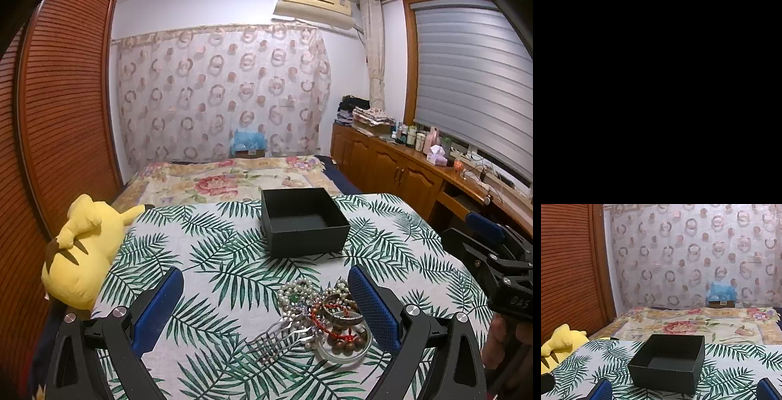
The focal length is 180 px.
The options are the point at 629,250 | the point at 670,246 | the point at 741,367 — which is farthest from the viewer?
the point at 629,250

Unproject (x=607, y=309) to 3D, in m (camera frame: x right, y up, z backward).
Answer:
(-0.513, -0.054, -1.640)

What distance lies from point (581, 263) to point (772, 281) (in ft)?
6.67

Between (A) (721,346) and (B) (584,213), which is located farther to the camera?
(B) (584,213)

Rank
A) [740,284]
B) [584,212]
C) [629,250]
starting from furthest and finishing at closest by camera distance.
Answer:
[629,250] → [740,284] → [584,212]

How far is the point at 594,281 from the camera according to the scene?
1.43 meters

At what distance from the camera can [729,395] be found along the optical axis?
265 millimetres

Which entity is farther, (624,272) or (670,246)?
(624,272)

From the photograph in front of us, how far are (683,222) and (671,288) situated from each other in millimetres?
874

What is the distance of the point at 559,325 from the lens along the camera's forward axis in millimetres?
1049

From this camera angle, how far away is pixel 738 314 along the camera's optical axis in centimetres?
135.5

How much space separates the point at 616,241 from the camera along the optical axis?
2.36 meters

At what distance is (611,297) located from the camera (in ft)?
8.13

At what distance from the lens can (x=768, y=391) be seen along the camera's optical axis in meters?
0.08

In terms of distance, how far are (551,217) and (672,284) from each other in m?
1.66

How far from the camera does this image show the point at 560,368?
42.9 cm

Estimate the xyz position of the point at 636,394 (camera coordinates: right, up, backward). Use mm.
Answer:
(-52, -175, -309)

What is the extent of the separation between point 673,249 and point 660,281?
17.97 inches

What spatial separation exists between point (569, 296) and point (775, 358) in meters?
1.25

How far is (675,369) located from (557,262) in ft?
3.59

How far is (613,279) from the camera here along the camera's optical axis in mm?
2530

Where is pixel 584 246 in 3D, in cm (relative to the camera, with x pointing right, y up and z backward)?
(-62.9, 46.3, -130.1)

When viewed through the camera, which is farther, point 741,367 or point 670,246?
point 670,246
